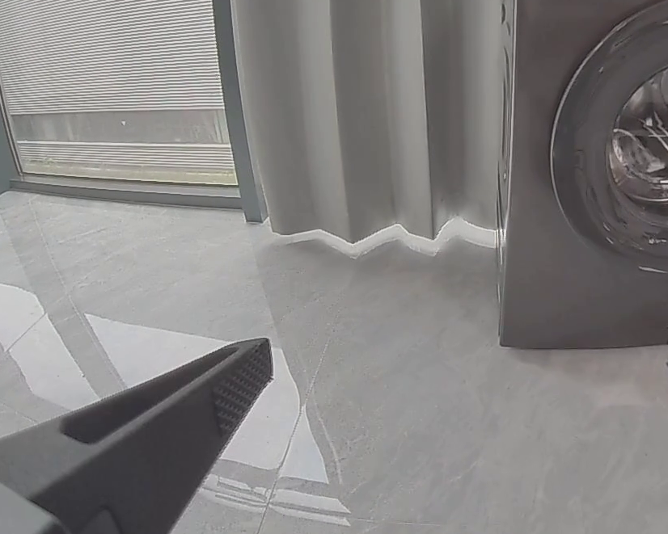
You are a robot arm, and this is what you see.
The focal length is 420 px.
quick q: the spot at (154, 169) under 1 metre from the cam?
no

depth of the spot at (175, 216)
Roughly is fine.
approx. 155 centimetres

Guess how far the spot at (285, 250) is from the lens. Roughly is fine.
approx. 129 centimetres

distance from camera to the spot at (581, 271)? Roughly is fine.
approx. 66 centimetres

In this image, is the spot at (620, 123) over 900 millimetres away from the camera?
no

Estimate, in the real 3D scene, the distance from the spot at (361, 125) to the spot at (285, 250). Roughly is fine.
approx. 45 centimetres

